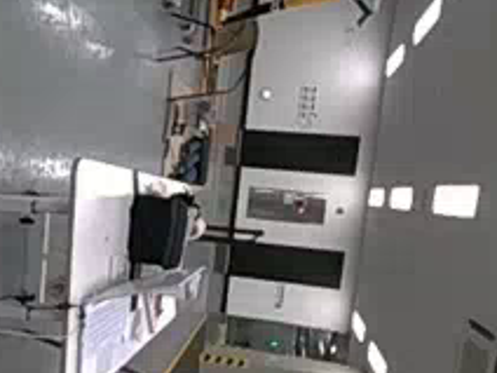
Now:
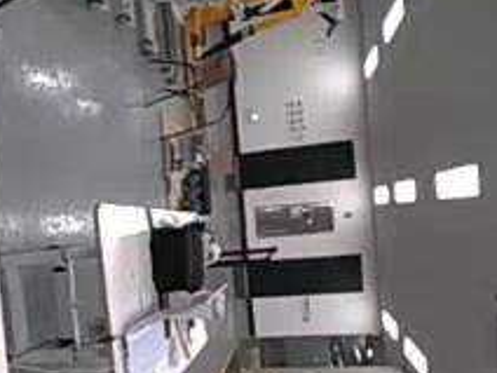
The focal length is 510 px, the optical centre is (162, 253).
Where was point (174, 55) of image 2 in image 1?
[197, 12]
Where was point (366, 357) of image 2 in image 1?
[329, 353]
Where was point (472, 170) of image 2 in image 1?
[473, 190]
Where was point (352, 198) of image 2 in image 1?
[347, 195]
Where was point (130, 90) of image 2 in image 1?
[143, 40]
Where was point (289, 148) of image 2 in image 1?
[295, 134]
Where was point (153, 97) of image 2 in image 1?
[167, 53]
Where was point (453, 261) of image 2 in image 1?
[434, 277]
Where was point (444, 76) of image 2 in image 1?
[466, 89]
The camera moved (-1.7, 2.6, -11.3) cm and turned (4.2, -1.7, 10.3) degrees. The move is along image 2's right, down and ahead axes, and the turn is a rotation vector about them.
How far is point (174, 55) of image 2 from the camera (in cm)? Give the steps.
Same point in image 1: (197, 12)
Lens distortion: small
Without the rotation = (197, 12) rotated by (-4.2, 1.7, -10.3) degrees = (172, 52)
Shift in y = 52 - 55 = -3 px, too small to triangulate
Estimated depth: about 525.7 cm
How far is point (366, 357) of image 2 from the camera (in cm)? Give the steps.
Same point in image 1: (329, 353)
Lens distortion: small
Without the rotation = (329, 353) rotated by (-4.2, 1.7, -10.3) degrees = (368, 360)
Shift in y = 360 - 357 = 3 px, too small to triangulate
Estimated depth: about 833.6 cm
